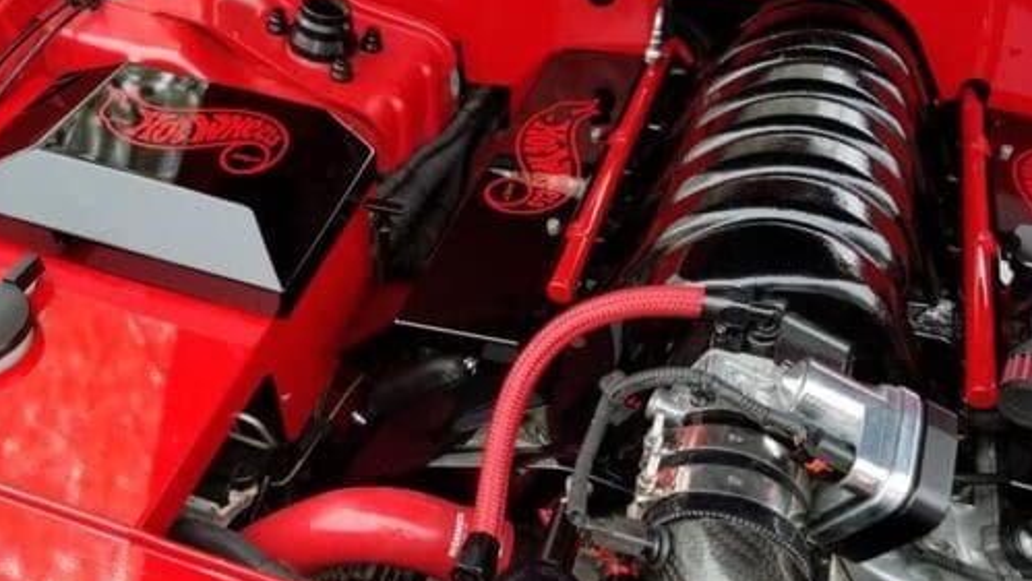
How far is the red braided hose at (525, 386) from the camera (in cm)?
111.5
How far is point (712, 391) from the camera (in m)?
1.060
